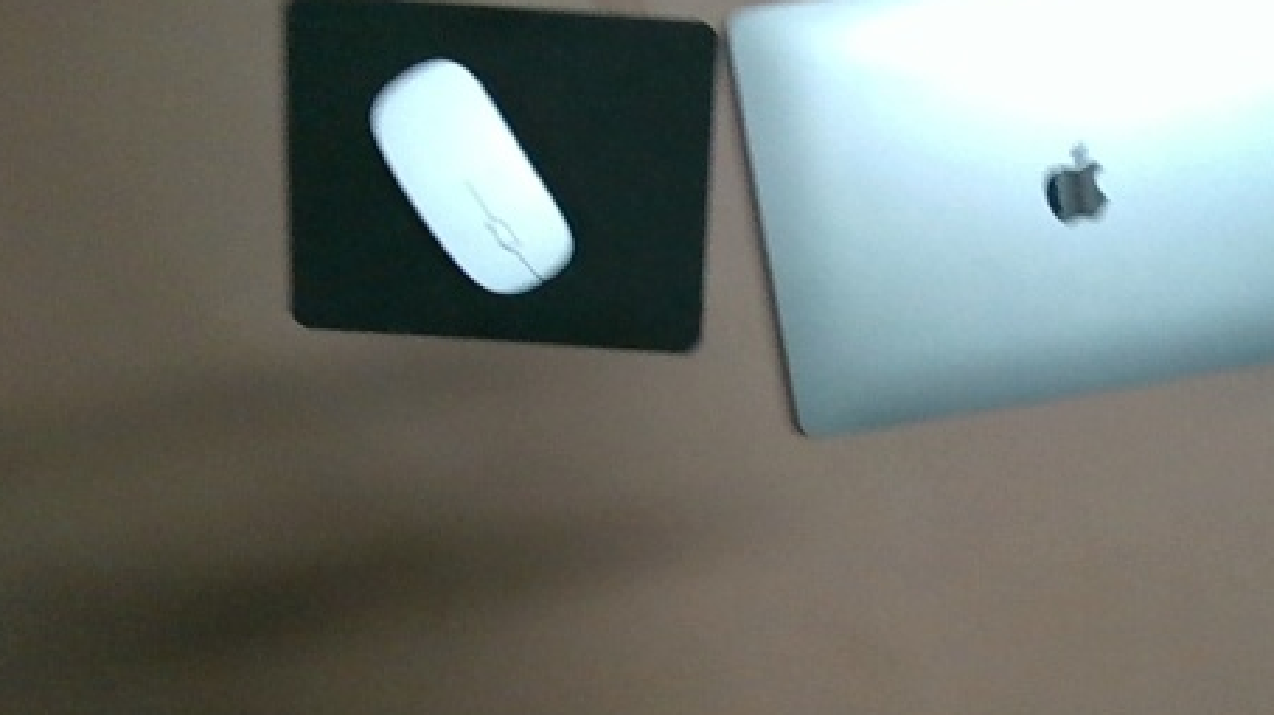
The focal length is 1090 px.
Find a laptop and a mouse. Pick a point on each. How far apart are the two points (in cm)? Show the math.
Laptop: at (1059, 175), depth ≈ 52.8 cm
Mouse: at (456, 155), depth ≈ 50.5 cm
Difference across the image ≈ 28.6 cm
Depth difference = 52.8 − 50.5 = 2.3 cm
Distance = √(difference across the image² + depth difference²) = √(28.6² + 2.3²) = 28.7 cm
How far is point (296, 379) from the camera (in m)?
0.550
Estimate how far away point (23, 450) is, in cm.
55.6
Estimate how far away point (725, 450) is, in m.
0.563
